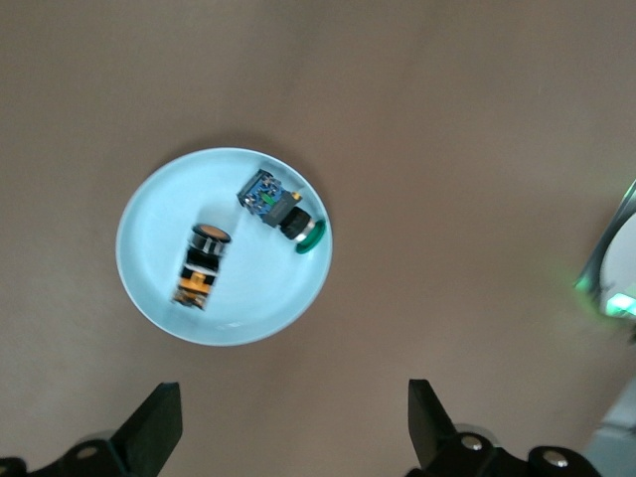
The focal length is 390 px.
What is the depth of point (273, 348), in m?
0.407
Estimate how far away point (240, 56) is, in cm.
30.9
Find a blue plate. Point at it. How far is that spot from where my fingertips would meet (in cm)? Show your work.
Where the fingertips would meet: at (296, 388), depth ≈ 16.4 cm
Blue plate: at (268, 283), depth ≈ 38.1 cm
Forward = object depth − fingertip depth = 38.1 − 16.4 = 21.7 cm
Right of the fingertips ≈ -4.1 cm
Down from the fingertips ≈ -2.2 cm
Distance = √(forward² + right² + down²) = √(21.7² + (-4.1)² + (-2.2)²) = 22.2 cm
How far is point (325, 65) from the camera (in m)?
0.331
